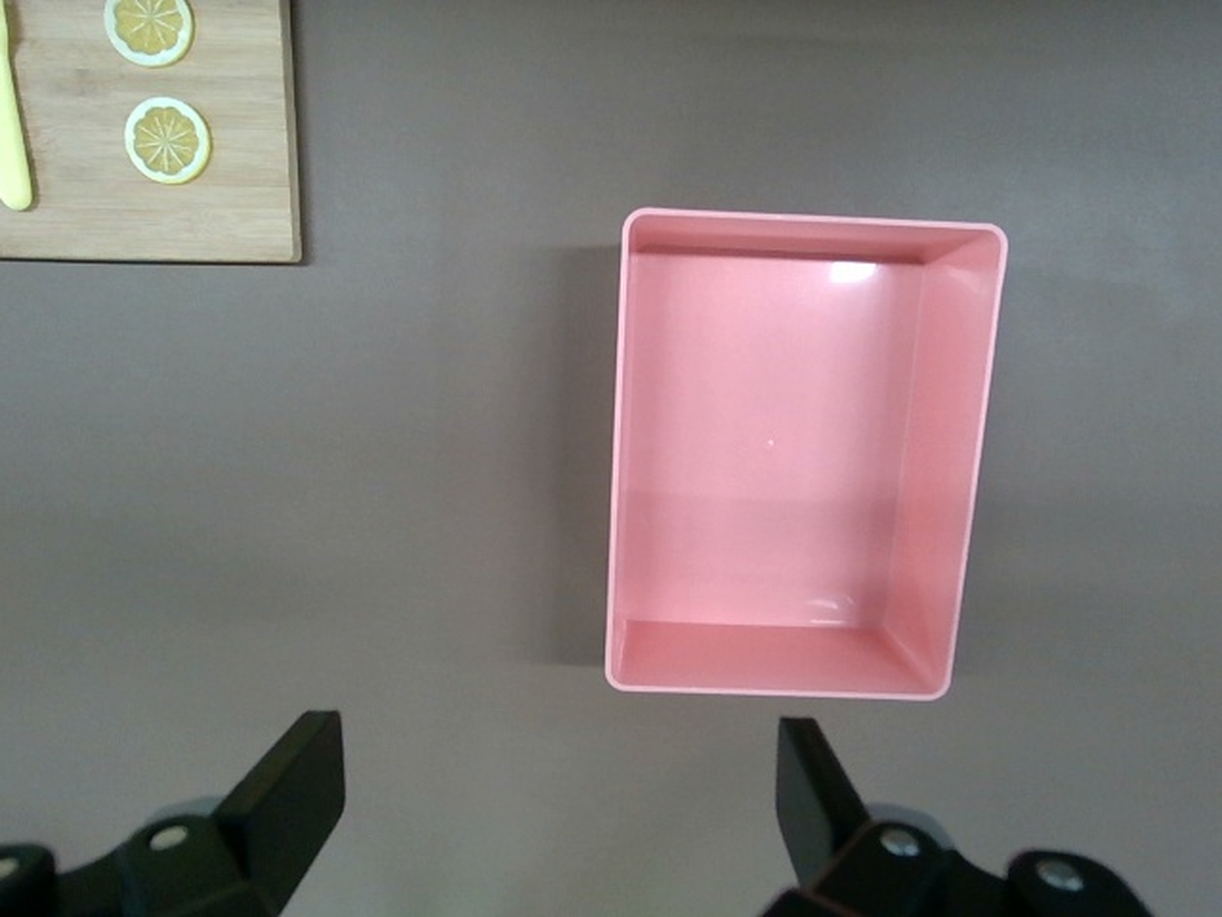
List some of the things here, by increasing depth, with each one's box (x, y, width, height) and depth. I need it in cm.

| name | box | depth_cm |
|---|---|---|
| wooden cutting board | [0, 0, 300, 262] | 52.1 |
| lemon slice | [124, 97, 88, 88] | 52.6 |
| pink plastic bin | [605, 210, 401, 489] | 57.6 |

